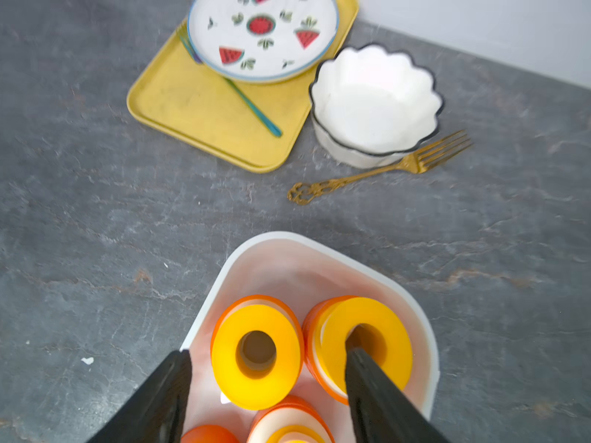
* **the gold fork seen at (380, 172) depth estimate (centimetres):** 29.7
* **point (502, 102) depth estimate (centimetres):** 34.2
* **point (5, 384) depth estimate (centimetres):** 20.0
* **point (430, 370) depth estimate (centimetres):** 17.9
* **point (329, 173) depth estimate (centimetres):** 29.3
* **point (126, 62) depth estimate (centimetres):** 32.6
